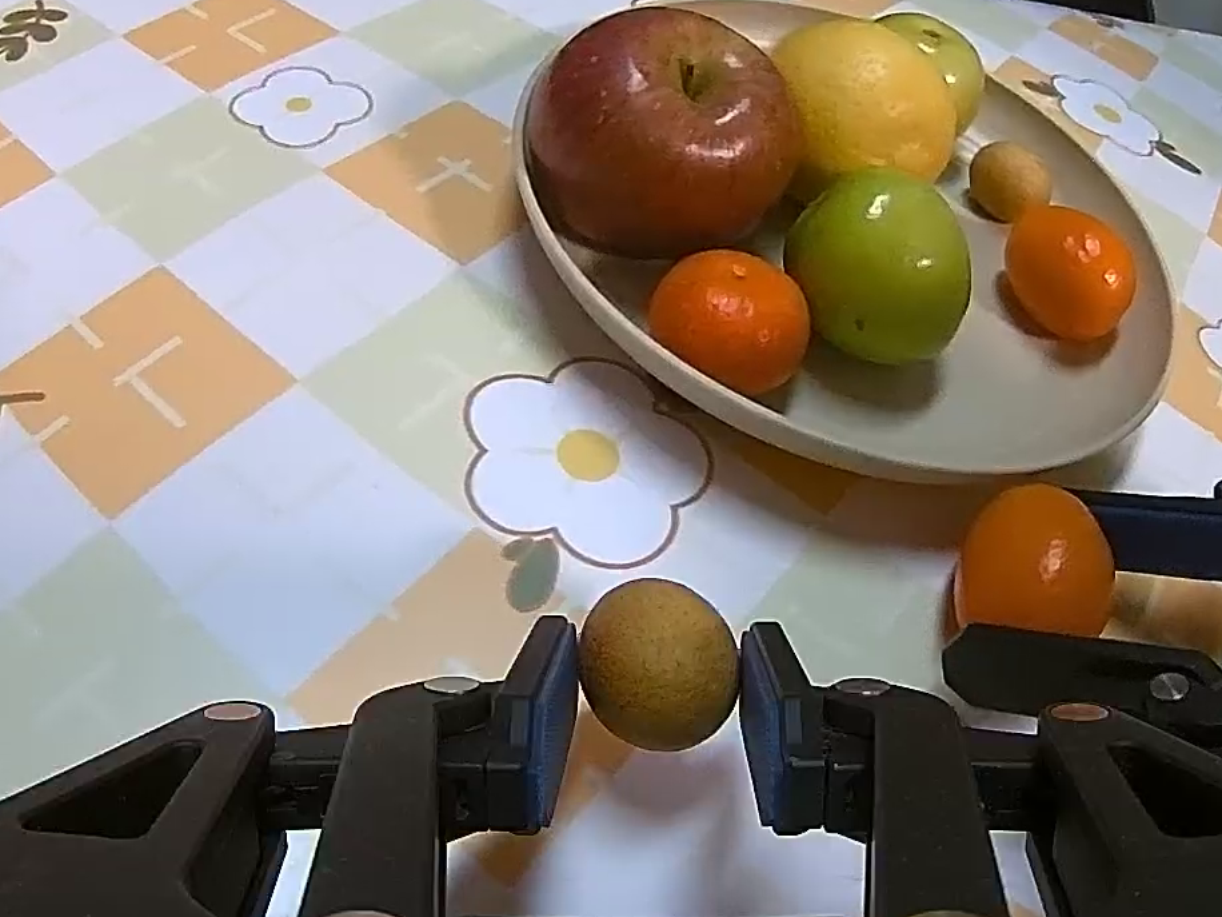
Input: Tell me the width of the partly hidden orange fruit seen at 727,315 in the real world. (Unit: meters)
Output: about 0.037 meters
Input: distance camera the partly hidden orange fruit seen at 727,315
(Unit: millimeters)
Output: about 219 millimeters
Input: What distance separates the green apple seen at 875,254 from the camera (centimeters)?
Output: about 22.4 centimeters
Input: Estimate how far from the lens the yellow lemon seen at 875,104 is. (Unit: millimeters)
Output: about 248 millimeters
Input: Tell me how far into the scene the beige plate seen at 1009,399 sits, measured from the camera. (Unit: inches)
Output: about 10.2 inches
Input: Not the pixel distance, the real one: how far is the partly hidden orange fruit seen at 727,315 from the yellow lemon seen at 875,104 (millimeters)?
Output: about 77 millimeters
